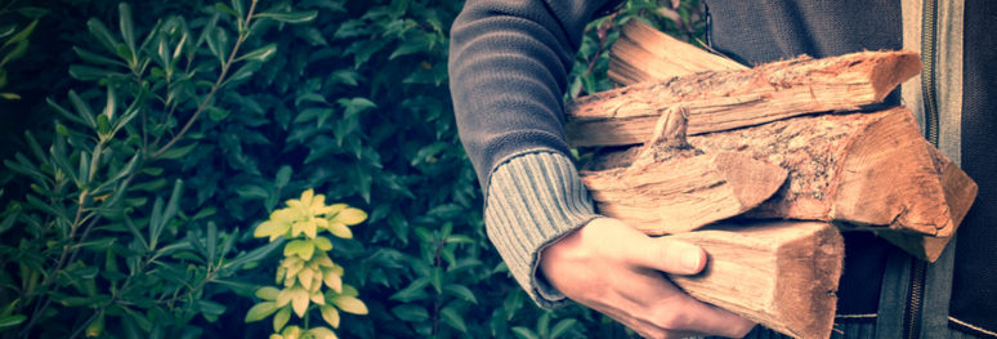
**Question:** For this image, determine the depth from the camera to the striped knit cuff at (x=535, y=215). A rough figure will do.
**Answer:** ~0.38 meters.

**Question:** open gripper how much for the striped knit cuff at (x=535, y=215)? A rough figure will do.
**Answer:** ~0.08 meters.

